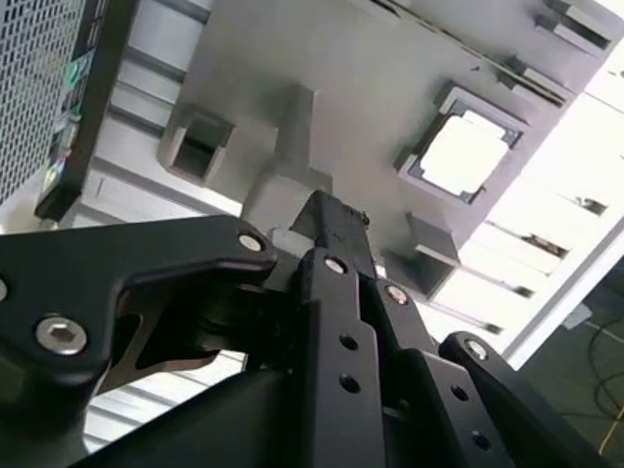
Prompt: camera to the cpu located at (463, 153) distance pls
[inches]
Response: approximately 13.9 inches

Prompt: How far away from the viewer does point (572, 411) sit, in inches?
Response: approximately 65.1 inches

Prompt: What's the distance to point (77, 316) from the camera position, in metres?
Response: approximately 0.075 metres

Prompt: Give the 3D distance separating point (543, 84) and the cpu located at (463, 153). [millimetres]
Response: approximately 58 millimetres

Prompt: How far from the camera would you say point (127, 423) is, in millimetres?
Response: approximately 508 millimetres

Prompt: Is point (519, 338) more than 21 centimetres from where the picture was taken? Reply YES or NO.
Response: YES

